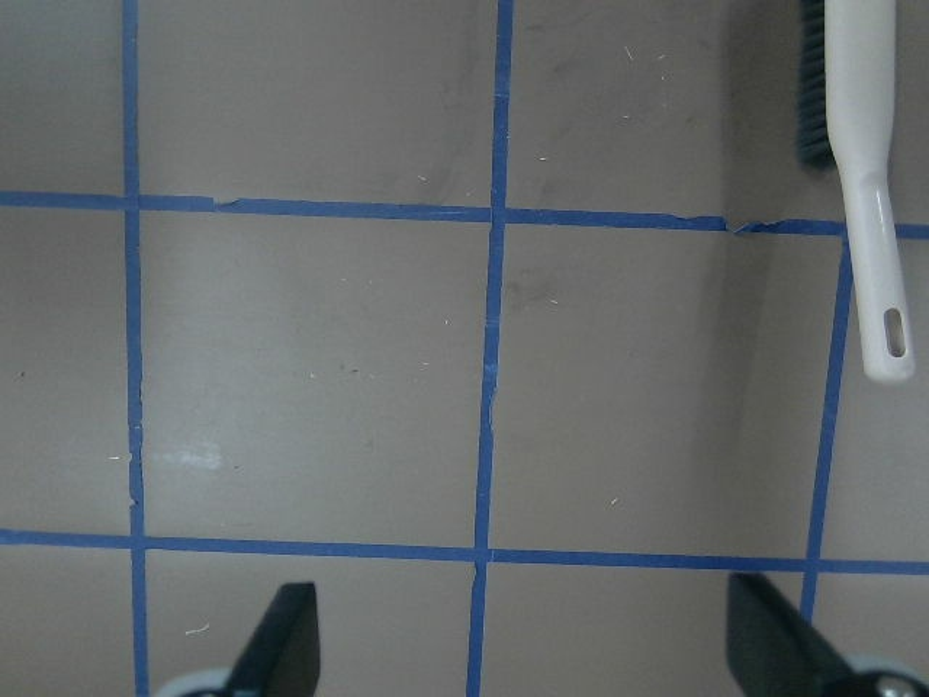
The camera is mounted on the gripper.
Query: how far till the fingertips are even with the brush handle at (860, 25)
(Unit: inches)
Result: 9.8 inches.
Query: Relative to the gripper's current aim, how far over and up or down is the brush handle at (860, 25) in inches?
Result: 8.3 inches right; 8.6 inches up.
